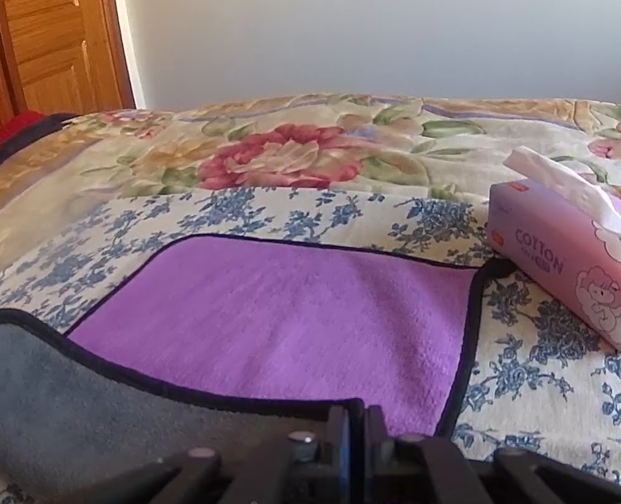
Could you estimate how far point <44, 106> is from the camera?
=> about 1485 mm
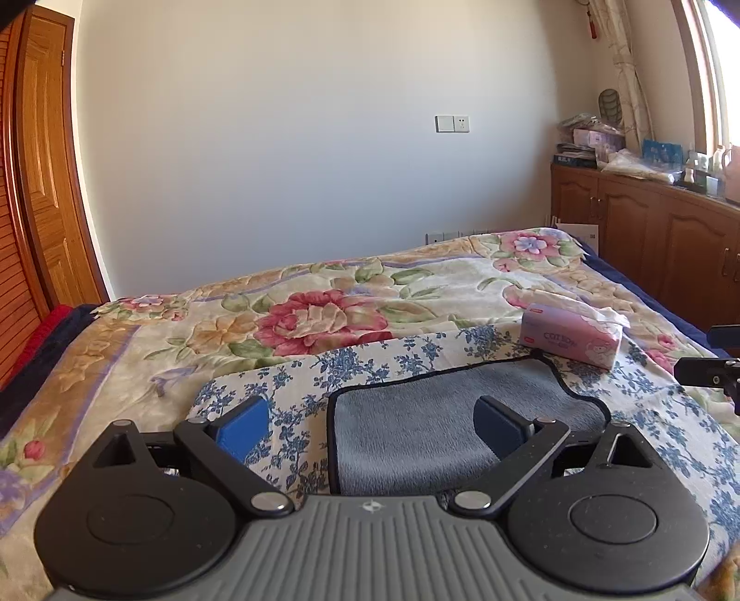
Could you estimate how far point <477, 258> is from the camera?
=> about 872 mm
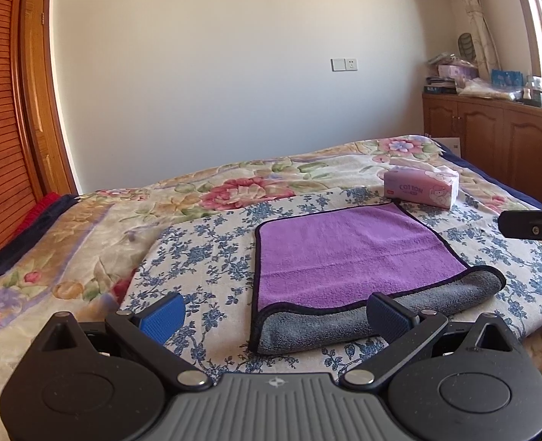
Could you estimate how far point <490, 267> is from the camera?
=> about 263 mm
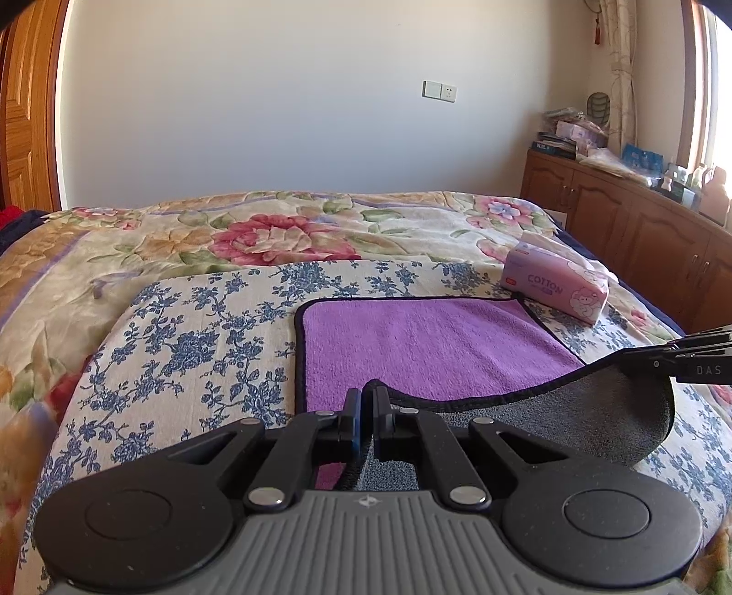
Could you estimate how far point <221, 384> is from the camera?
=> about 255 mm
